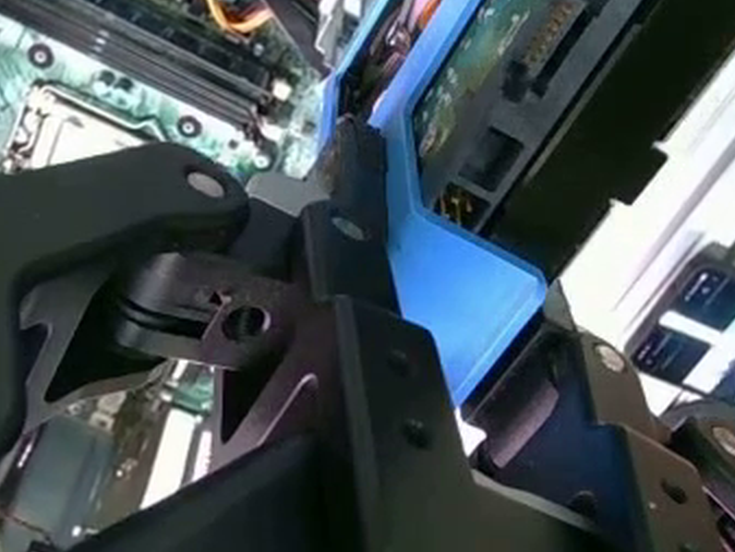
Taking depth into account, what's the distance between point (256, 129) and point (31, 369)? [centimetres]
32.5 centimetres

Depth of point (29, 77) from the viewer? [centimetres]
40.7 centimetres

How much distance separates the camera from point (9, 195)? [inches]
3.5 inches

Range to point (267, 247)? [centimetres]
11.0 centimetres

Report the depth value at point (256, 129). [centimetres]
40.5 centimetres

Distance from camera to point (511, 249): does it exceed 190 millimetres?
Nope

